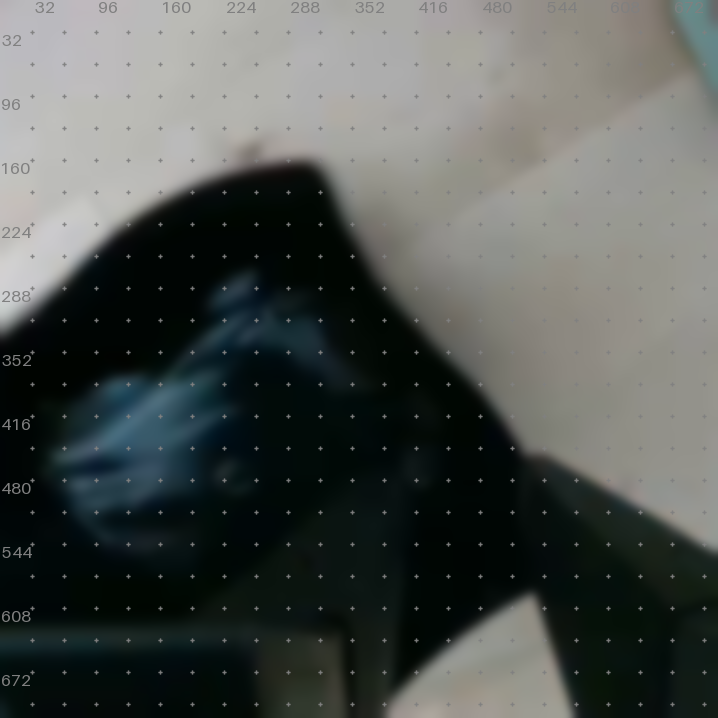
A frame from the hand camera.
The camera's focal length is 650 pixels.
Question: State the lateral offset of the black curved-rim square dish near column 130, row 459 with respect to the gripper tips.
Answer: Left by 0.065 m.

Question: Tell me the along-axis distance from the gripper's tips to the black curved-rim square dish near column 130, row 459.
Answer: ~0.022 m.

